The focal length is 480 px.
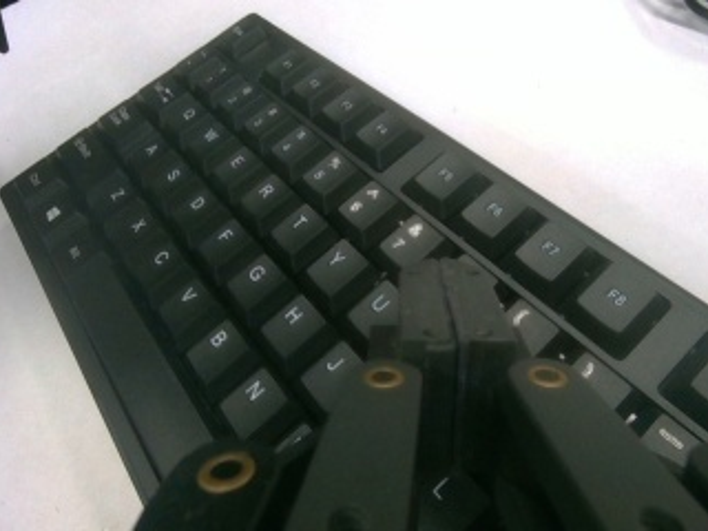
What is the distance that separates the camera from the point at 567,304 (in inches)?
4.35

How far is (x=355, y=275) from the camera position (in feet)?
0.423

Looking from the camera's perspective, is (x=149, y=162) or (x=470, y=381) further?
(x=149, y=162)

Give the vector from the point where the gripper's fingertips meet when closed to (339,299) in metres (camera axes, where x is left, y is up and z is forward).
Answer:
(0.022, -0.002, 0.017)

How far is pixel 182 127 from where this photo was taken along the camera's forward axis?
18.2 cm

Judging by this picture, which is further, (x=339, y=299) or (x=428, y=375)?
(x=339, y=299)

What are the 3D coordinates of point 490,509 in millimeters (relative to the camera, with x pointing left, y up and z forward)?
(-23, -41, 79)

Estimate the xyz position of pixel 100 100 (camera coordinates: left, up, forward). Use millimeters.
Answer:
(122, 80, 243)

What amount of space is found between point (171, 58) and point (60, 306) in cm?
14.6

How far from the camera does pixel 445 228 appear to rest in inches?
5.16

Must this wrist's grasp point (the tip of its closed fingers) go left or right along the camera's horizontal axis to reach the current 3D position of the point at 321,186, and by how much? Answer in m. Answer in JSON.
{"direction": "left", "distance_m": 0.028}

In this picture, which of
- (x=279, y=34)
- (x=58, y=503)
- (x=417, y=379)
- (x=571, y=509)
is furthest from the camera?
(x=279, y=34)

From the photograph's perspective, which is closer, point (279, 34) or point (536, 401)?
point (536, 401)

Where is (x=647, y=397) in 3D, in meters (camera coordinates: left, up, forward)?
(-0.062, -0.028, 0.096)

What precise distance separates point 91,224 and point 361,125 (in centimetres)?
9.9

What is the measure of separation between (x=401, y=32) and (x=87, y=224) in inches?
5.95

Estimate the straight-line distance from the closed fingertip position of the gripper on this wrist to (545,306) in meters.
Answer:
0.028

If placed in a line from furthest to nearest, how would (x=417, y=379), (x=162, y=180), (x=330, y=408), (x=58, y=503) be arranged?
(x=162, y=180), (x=58, y=503), (x=330, y=408), (x=417, y=379)

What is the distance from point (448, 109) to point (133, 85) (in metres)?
0.158

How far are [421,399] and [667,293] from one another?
7.6 cm

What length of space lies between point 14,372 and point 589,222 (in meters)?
0.194

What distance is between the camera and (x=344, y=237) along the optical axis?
14.3cm

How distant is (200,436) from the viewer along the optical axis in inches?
4.74

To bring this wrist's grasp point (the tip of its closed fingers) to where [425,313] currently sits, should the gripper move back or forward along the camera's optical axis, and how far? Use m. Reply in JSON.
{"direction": "back", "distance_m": 0.029}

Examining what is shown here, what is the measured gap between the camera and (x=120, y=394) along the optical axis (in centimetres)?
13.4

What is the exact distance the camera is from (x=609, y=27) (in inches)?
7.28

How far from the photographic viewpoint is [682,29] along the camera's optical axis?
0.175m
